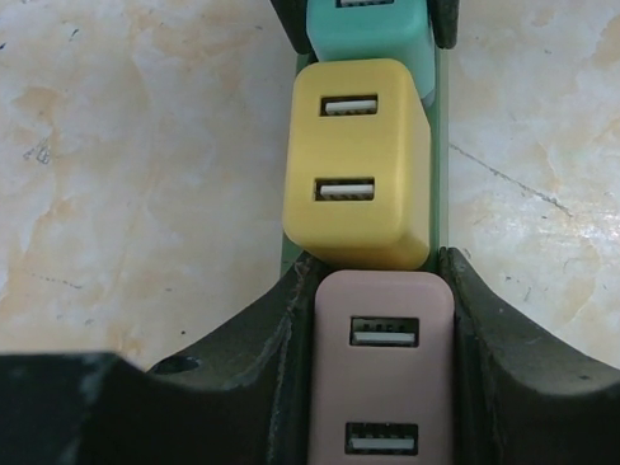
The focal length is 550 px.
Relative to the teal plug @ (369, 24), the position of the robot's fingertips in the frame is lower.
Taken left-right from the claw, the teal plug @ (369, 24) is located 0.003 m to the left.
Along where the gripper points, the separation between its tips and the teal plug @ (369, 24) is 0.018 m.
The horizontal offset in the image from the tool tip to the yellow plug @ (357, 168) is 0.005 m to the left.
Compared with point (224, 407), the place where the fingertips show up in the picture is higher.
